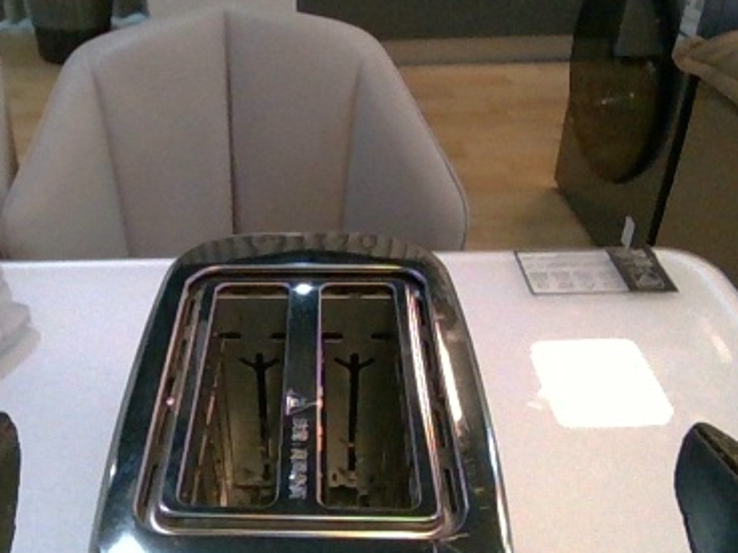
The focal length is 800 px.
The approach-axis offset between the TCP and the toaster at pixel (301,547) is 4.6 inches.
To center the toaster at pixel (301,547) on the tool axis, the gripper moves 0.0 inches to the left and 6.1 inches down.
